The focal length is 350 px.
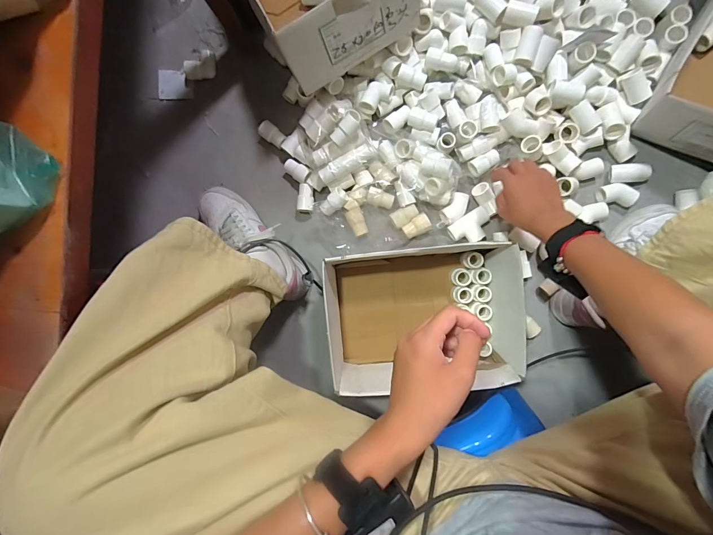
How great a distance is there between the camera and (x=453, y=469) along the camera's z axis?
1.314ft

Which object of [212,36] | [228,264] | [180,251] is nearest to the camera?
[180,251]

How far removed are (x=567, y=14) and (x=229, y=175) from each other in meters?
0.65

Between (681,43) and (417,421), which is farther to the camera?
(681,43)

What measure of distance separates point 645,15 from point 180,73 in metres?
0.83

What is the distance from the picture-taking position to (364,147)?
0.60 metres

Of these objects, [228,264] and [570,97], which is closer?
[228,264]

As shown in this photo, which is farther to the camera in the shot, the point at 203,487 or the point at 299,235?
the point at 299,235

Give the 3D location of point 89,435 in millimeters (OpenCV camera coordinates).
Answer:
(-198, 125, 260)

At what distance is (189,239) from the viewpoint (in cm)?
44.7

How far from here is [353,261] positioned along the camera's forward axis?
0.65 metres

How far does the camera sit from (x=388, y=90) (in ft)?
2.01

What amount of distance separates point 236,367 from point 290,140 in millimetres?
435

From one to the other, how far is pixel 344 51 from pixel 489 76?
258 mm

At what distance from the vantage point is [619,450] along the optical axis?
336 millimetres

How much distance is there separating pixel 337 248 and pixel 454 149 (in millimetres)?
279

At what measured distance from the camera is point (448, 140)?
2.069 ft

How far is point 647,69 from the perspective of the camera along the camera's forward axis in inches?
23.05

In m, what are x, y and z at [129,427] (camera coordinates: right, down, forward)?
(-0.178, 0.126, 0.275)

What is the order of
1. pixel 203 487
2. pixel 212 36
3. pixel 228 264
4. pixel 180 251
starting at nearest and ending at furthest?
pixel 203 487 → pixel 180 251 → pixel 228 264 → pixel 212 36

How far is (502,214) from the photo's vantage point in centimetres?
53.5

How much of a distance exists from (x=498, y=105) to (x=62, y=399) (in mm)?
704

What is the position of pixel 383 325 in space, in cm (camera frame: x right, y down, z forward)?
(5.2, 11.0, 66.7)
